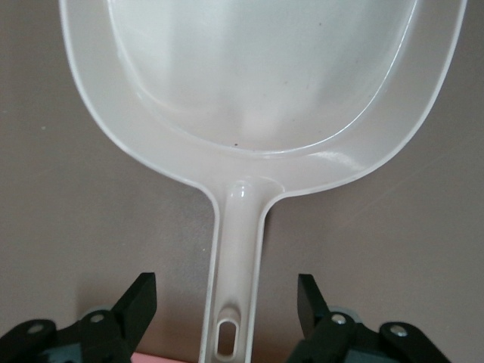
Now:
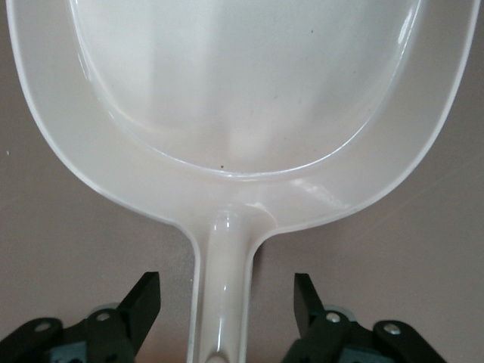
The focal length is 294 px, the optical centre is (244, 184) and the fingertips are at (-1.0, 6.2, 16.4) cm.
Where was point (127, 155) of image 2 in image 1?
[153, 130]
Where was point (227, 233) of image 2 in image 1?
[241, 200]
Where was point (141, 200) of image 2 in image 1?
[168, 168]
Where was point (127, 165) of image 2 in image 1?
[154, 138]
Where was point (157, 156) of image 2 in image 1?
[179, 134]
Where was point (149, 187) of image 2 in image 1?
[173, 158]
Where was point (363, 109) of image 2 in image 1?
[364, 94]
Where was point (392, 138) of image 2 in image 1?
[389, 119]
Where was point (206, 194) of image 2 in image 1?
[222, 167]
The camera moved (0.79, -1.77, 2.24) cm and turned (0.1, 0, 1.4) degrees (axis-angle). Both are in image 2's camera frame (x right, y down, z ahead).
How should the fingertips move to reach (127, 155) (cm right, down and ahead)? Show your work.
Match in image 1: (153, 130)
Lens distortion: small
Corrected for the turn = (153, 130) rotated by (-0.1, 0, -1.4) degrees = (152, 133)
Shift in x = 152 - 127 = 25 px
Pixels from centre = 152 - 244 = -92 px
Depth = (focal length * move right - pixels from centre * move ahead) / shift = (294 * 0.79 - (-92) * 2.24) / 25 = (232.26 - (-206.08)) / 25 = 438.34 / 25 = 17.5 cm
Right of the camera = (x - centre x) * depth / focal length = (127 - 244) * 17.5 / 294 = -7.0 cm
Down from the camera = (y - centre y) * depth / focal length = (155 - 184) * 17.5 / 294 = -1.7 cm
Offset = (right, down, depth) - fingertips = (-7.0, -1.7, 17.5) - (-1.0, 6.2, 16.4) = (-6.0, -7.9, 1.1) cm
Would the fingertips close on that exact spot? no
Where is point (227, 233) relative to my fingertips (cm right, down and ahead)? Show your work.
Match in image 1: (241, 200)
Lens distortion: small
Corrected for the turn = (241, 200) rotated by (-0.1, 0, -1.4) degrees = (241, 201)
Shift in y = 201 - 233 = -32 px
Pixels from centre = 201 - 184 = 17 px
Depth = (focal length * move down - pixels from centre * move ahead) / shift = (294 * (-1.77) - 17 * 2.24) / (-32) = (-520.38 - 38.08) / (-32) = -558.46 / (-32) = 17.5 cm
Right of the camera = (x - centre x) * depth / focal length = (227 - 244) * 17.5 / 294 = -1.0 cm
Down from the camera = (y - centre y) * depth / focal length = (233 - 184) * 17.5 / 294 = 2.9 cm
Offset = (right, down, depth) - fingertips = (-1.0, 2.9, 17.5) - (-1.0, 6.2, 16.4) = (0.0, -3.3, 1.1) cm
Would the fingertips close on that exact spot? no
